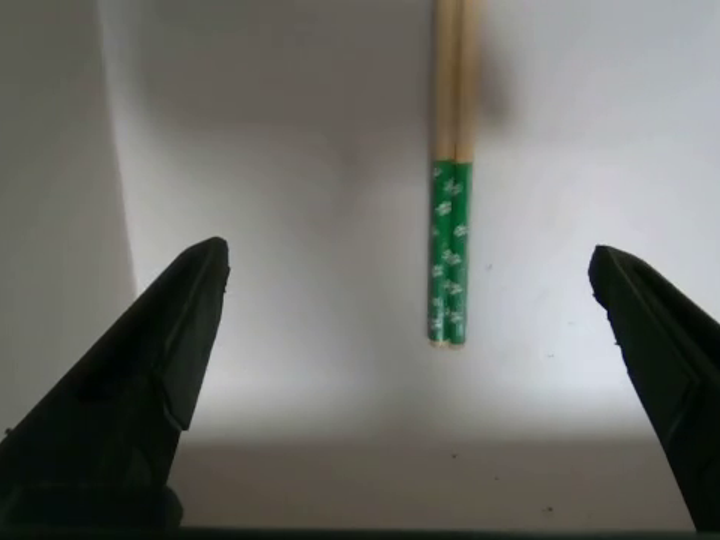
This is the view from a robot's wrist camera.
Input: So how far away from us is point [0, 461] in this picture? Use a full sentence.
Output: In camera coordinates, point [0, 461] has a depth of 6.5 cm.
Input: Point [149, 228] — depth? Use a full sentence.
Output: The depth of point [149, 228] is 18.8 cm.
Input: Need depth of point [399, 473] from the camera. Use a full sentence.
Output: By my estimate, point [399, 473] is 23.5 cm from the camera.
